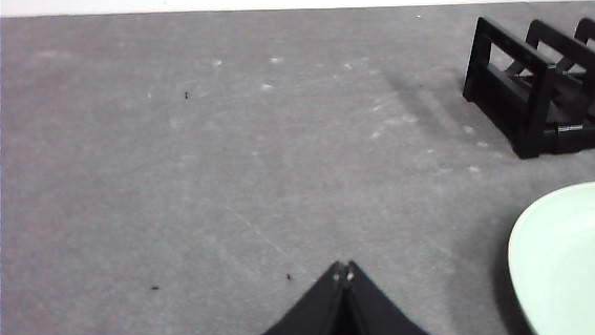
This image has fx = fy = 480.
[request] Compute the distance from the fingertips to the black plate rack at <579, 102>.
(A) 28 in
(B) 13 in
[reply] B
